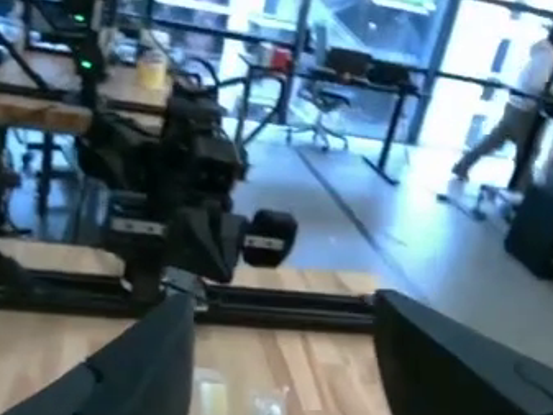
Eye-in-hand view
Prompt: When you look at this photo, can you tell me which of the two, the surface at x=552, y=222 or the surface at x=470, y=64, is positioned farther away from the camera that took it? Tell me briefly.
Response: The farther one is the surface at x=470, y=64.

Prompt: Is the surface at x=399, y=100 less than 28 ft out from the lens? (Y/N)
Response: Y

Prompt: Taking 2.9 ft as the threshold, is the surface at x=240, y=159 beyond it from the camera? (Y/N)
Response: N

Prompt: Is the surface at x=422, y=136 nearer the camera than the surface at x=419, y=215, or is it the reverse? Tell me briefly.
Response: the surface at x=419, y=215

